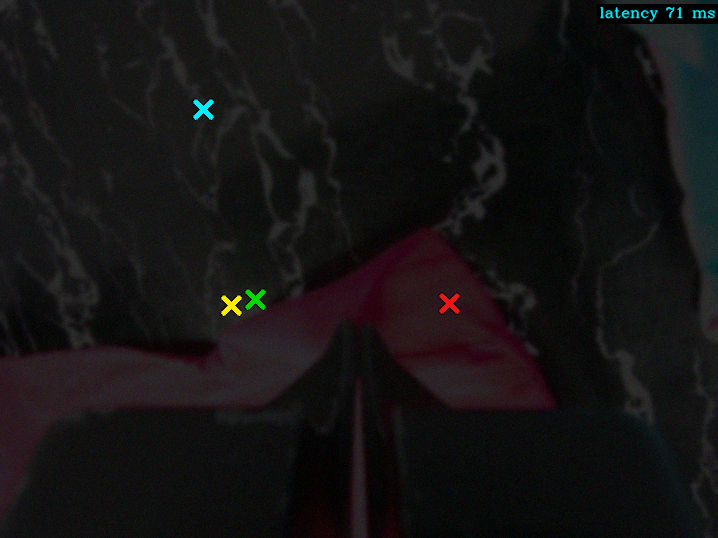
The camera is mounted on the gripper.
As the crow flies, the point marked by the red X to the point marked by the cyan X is 19.2 cm.
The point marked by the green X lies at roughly 30.0 cm from the camera.
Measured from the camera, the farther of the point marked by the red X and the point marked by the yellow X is the point marked by the yellow X.
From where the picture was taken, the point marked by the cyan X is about 27.4 cm away.
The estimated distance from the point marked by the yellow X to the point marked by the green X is 2.1 cm.
